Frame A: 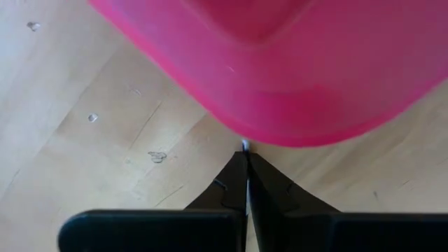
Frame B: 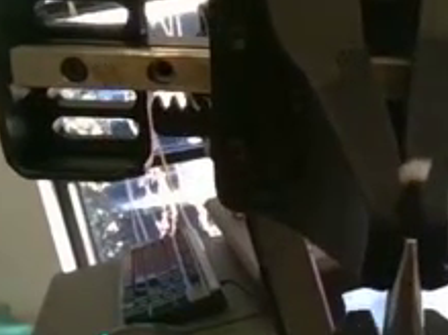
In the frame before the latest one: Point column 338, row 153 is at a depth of 10 centimeters.
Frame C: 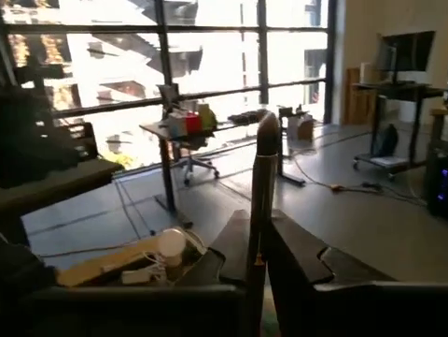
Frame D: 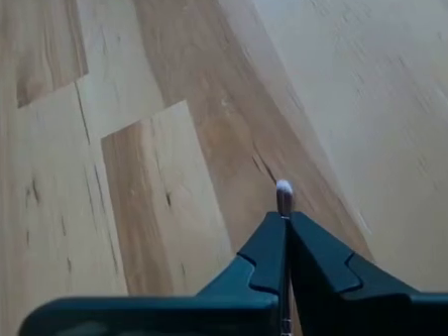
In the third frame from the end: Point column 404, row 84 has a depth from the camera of 14 centimeters.
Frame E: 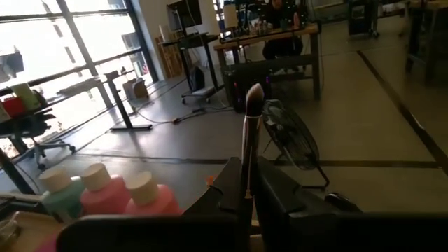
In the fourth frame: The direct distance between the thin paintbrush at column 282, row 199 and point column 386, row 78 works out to 6 centimeters.
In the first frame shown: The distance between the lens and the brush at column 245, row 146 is 10 centimeters.
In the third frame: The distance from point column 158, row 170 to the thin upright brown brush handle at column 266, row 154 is 387 centimeters.
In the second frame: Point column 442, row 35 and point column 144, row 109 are 8 centimeters apart.
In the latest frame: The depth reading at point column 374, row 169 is 156 centimeters.
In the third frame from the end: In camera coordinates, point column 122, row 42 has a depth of 330 centimeters.
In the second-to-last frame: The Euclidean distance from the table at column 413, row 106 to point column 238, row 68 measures 7 centimeters.
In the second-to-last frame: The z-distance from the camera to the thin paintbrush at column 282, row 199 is 12 centimeters.
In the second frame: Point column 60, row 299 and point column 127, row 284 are 14 centimeters apart.
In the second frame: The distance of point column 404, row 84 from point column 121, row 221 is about 358 centimeters.
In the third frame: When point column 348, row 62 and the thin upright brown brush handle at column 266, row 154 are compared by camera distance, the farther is point column 348, row 62.
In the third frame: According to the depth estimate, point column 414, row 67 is 283 centimeters from the camera.
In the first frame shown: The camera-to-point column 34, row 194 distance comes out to 10 centimeters.
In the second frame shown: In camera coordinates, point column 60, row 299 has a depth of 117 centimeters.
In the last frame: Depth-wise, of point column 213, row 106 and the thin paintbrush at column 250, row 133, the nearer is the thin paintbrush at column 250, row 133.
